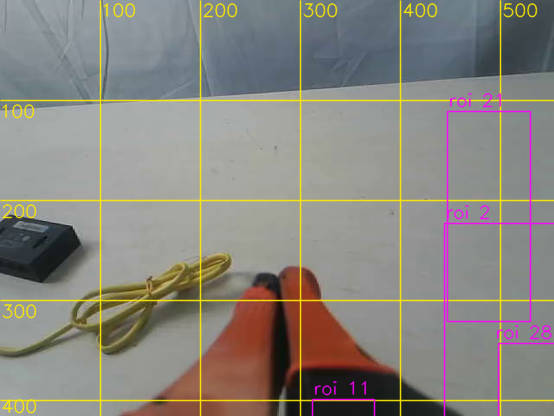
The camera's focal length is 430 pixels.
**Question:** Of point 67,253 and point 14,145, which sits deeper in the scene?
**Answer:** point 14,145

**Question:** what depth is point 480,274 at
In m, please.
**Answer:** 0.335 m

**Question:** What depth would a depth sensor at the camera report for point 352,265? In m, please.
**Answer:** 0.358 m

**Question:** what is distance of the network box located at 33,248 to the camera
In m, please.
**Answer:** 0.388 m

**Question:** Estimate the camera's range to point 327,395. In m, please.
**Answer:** 0.062 m

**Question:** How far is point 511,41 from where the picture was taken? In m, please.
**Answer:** 0.694 m

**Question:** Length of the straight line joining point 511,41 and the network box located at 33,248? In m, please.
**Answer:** 0.732 m

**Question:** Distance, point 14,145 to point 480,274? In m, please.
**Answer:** 0.625 m

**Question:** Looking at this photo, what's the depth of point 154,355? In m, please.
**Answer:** 0.310 m

